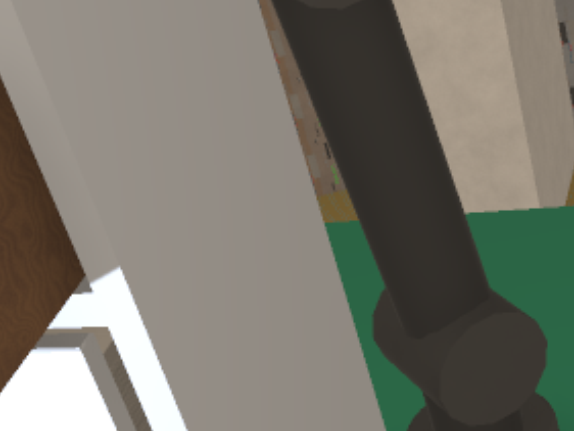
Let me check the distance from pixel (552, 317) to pixel (39, 33). I need it in inches. No need to be exact. Just the number.
=> 30
Please report the distance between the lens and pixel (66, 360). I need it in inches. No need to be exact. Just the number.
=> 19
Give the depth of pixel (552, 317) relative to the camera. I need it in inches. No need to be exact. Just the number.
=> 44
Say which is more distant from the camera: pixel (389, 393) or pixel (172, 162).
=> pixel (389, 393)
I need to know: is pixel (460, 129) nearer the camera than pixel (303, 391) is?
=> No
What depth does the camera see pixel (39, 33) at? I need it in inches. No need to be exact. Just the number.
=> 17
